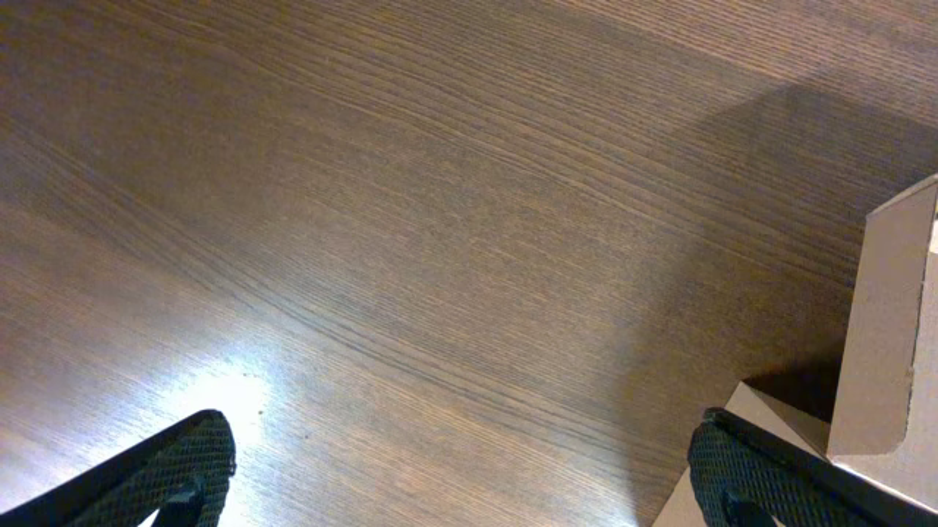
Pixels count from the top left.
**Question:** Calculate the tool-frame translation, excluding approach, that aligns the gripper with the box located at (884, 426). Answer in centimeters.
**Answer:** right 16.6 centimeters, down 6.8 centimeters

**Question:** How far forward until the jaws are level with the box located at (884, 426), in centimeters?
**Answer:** 7.0 centimeters

